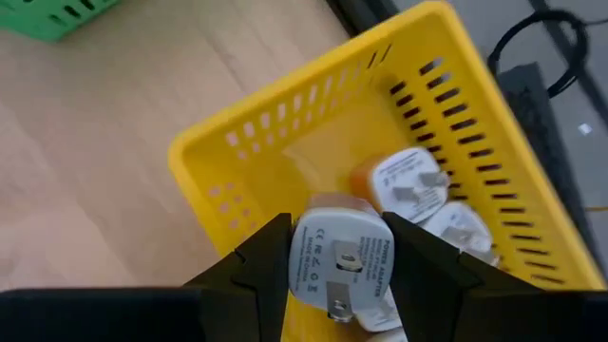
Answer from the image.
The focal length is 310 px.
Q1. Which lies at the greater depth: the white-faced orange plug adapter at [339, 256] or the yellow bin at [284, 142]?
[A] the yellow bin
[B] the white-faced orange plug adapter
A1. [A]

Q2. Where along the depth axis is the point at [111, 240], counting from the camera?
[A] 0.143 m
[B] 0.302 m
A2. [A]

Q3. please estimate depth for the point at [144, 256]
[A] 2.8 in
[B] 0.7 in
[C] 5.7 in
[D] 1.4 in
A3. [C]

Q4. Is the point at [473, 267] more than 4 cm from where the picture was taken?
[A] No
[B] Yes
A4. [B]

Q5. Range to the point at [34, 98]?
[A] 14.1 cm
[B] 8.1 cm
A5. [A]

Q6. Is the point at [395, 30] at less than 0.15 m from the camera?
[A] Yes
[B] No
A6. [A]

